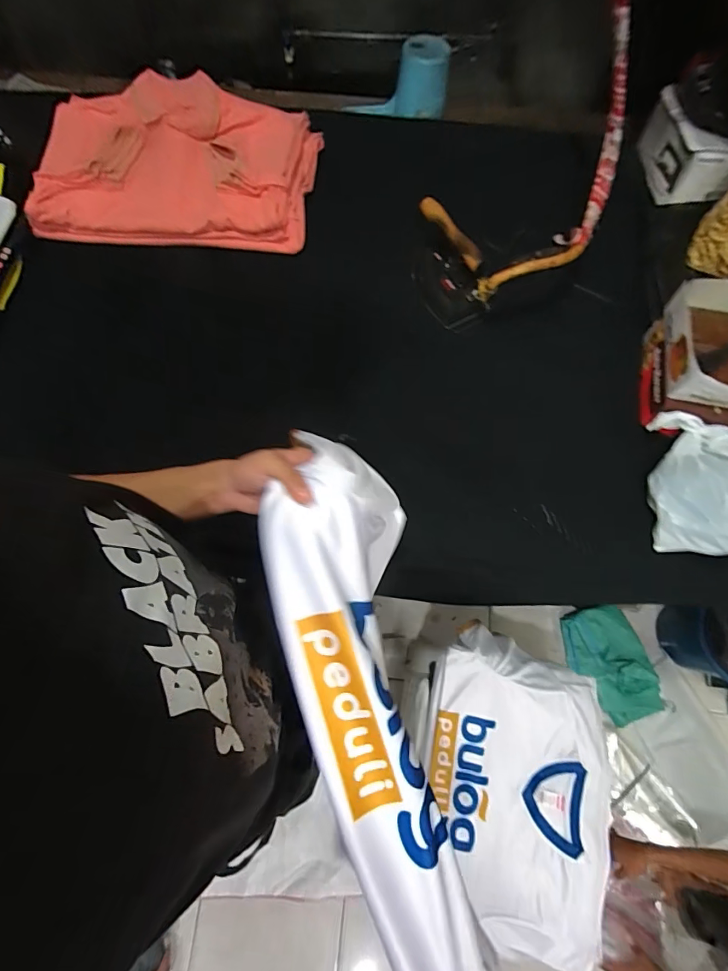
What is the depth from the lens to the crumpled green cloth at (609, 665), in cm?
139.1
